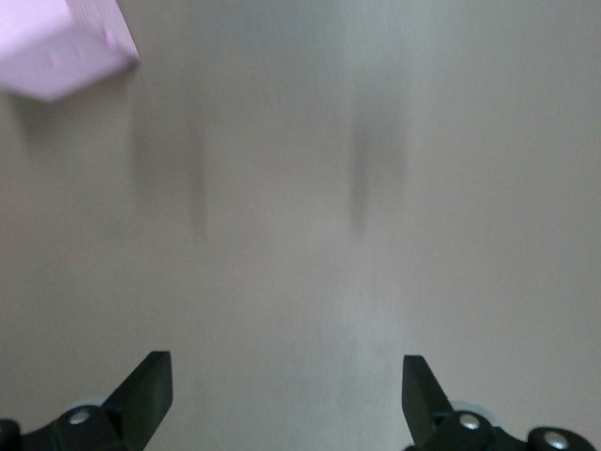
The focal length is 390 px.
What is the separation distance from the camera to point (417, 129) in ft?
0.747

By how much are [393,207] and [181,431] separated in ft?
0.669

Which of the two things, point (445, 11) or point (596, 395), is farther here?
point (596, 395)

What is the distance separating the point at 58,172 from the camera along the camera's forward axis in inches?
9.55

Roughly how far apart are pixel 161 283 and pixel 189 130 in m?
0.097

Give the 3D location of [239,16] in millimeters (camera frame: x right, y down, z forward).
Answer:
(-35, -119, 224)

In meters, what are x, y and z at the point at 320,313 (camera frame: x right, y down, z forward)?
(0.013, 0.055, 0.247)

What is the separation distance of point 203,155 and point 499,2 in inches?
7.48

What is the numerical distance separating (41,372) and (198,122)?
0.641 feet

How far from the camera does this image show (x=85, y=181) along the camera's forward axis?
0.243m

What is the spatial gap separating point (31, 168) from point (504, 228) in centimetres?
28.9

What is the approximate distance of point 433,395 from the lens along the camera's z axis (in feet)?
0.390

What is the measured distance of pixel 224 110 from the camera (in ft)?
0.761

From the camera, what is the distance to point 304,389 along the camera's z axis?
256 mm

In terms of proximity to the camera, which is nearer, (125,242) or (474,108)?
(474,108)

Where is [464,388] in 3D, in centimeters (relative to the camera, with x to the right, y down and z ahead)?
(10.6, 10.6, 25.0)

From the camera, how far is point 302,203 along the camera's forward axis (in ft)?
0.780

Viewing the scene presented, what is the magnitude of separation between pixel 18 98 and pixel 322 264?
0.207m

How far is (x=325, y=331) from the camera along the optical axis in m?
0.249

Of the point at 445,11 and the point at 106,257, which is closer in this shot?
the point at 445,11

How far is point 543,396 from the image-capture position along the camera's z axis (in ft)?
0.814
